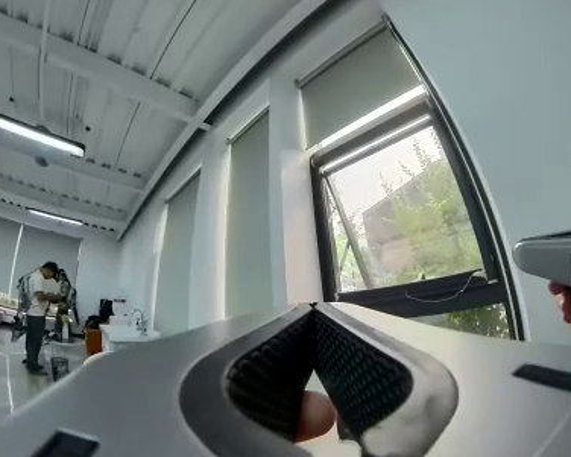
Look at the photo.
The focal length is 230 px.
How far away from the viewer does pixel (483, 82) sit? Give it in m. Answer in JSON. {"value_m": 0.453}
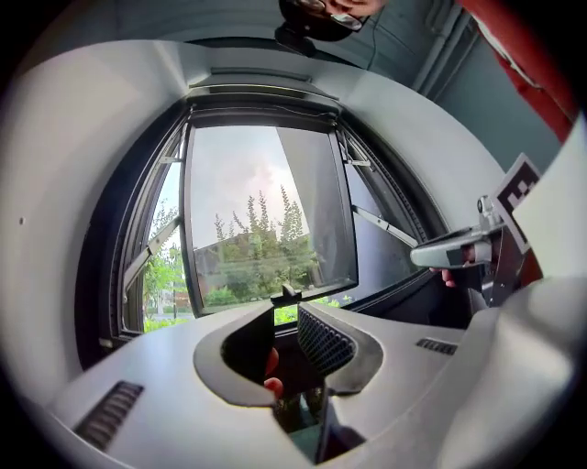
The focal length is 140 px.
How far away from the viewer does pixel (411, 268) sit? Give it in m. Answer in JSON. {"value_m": 0.367}
